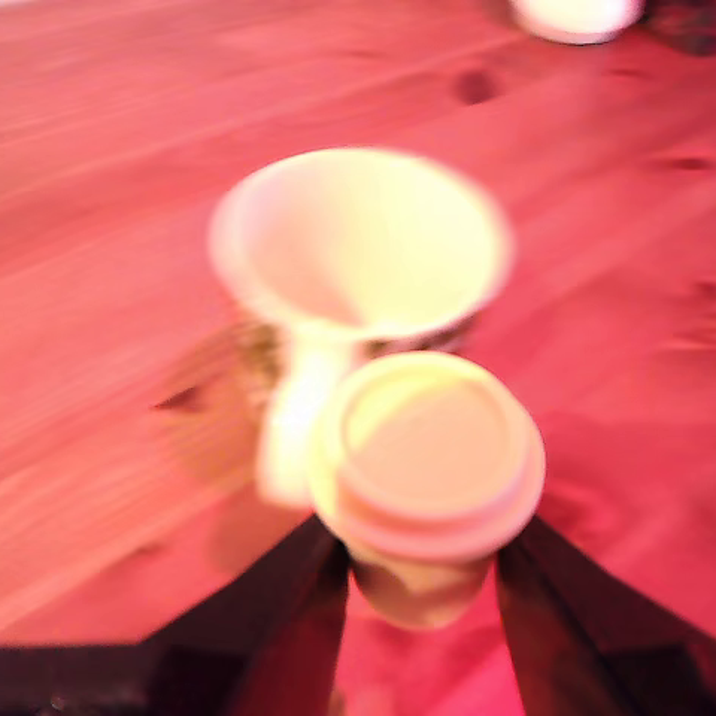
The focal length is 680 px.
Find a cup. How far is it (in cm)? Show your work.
Pixel: (427, 455)
Endpoints: (321, 415), (504, 543)
Size in the image = √((504 − 321)² + (543 − 415)²) = 223 px
True size ≈ 3.1 cm
Distance = focal length × true size / size in the image = 680 × 3.1 / 223 = 9.5 cm
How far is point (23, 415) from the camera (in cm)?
23.7
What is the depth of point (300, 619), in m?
0.096
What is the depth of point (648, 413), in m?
0.266
